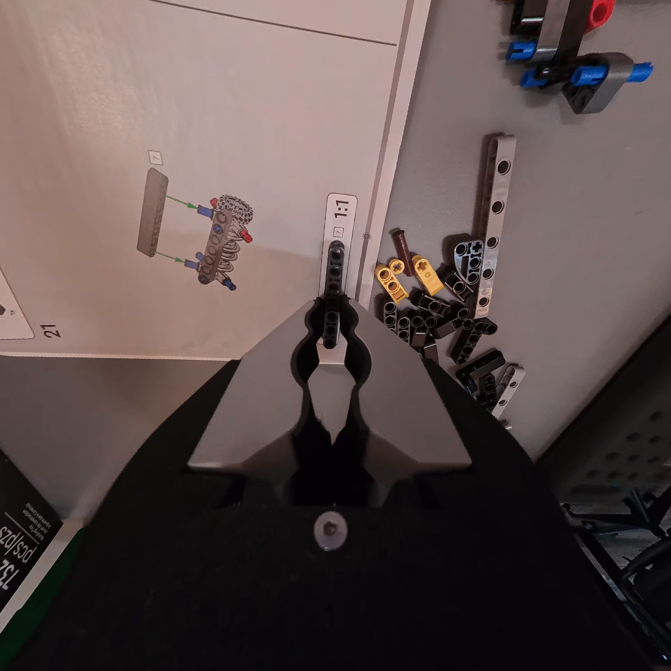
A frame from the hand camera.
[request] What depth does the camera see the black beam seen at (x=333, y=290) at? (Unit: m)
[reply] 0.142 m
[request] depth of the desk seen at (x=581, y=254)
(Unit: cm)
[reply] 15.5 cm
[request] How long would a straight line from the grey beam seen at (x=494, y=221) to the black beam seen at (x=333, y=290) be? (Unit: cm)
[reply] 8.3 cm
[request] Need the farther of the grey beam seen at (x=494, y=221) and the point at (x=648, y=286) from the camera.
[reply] the point at (x=648, y=286)
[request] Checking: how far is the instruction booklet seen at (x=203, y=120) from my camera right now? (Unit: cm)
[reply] 10.5 cm
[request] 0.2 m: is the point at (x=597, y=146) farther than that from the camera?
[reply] no
